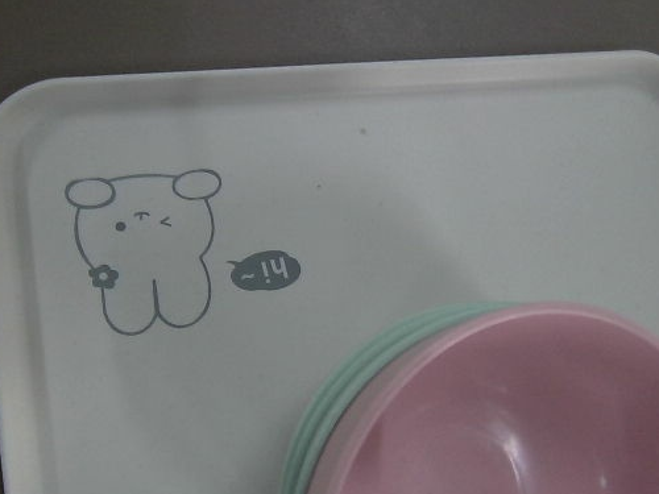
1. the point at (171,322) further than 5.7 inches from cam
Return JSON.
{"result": true}
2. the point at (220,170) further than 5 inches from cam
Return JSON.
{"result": true}
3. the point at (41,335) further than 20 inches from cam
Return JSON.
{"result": false}
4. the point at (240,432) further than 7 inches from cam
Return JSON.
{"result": true}
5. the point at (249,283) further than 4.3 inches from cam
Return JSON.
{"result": true}
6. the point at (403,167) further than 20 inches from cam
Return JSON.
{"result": false}
